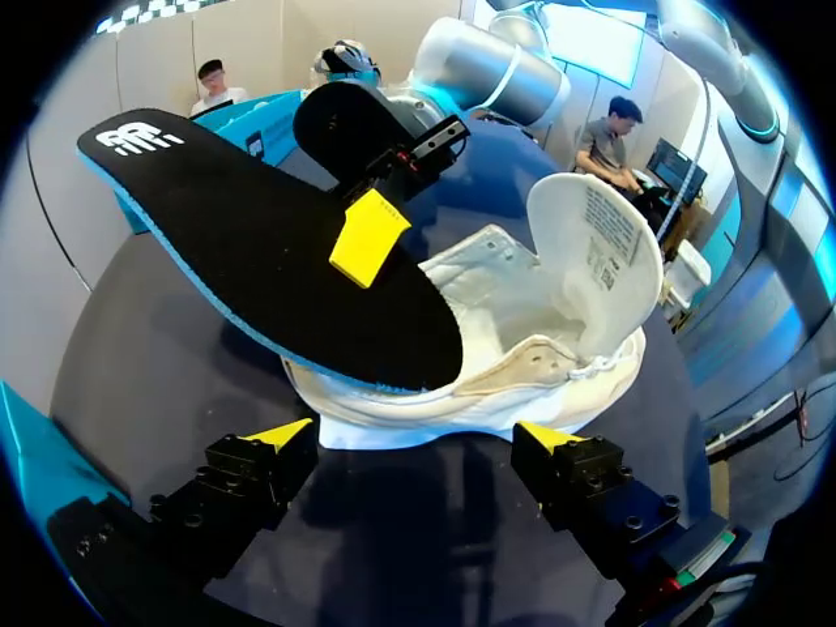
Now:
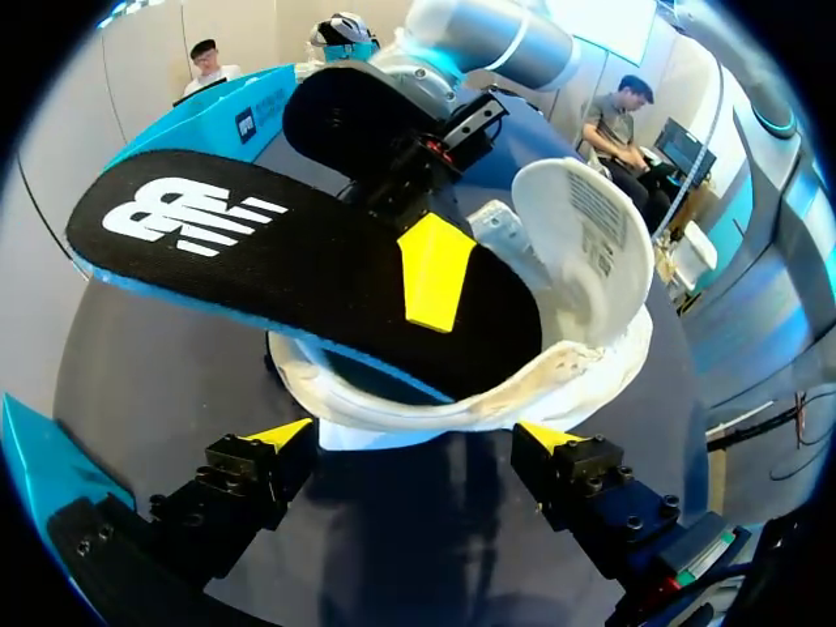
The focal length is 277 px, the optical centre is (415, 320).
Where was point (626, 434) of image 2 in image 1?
[624, 442]
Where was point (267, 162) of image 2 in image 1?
hidden
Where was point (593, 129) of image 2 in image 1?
[586, 156]
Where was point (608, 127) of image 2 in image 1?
[600, 152]
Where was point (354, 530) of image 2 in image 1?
[356, 537]
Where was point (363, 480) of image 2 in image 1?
[366, 486]
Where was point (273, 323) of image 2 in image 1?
moved
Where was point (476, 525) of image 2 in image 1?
[478, 532]
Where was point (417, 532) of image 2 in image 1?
[419, 538]
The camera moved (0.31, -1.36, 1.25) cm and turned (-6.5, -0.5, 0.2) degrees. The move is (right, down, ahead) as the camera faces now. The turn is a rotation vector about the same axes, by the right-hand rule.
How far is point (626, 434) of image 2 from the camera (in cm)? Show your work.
Match in image 1: (624, 442)
Lens distortion: too large to triangulate
Depth ≈ 18.3 cm
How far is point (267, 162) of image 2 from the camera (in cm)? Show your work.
Match in image 1: hidden, so can't triangulate
Depth ≈ 35.0 cm
